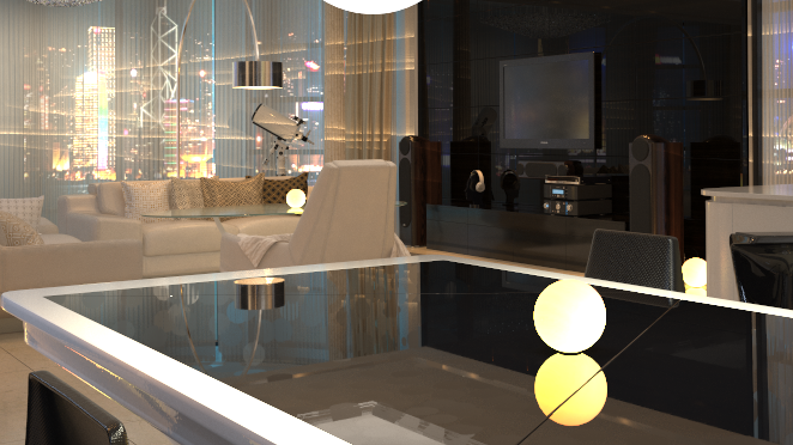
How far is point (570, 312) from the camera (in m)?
1.780
